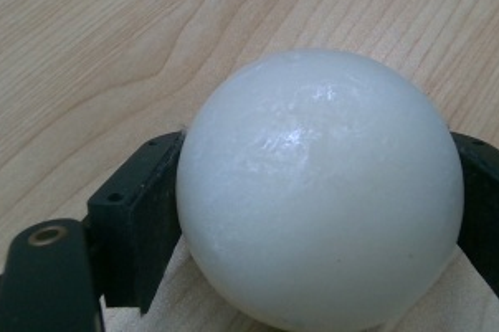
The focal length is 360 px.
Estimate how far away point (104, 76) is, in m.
0.123
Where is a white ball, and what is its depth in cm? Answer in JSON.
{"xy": [321, 187], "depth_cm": 6.4}
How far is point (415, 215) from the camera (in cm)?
6.6
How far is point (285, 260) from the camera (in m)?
0.063
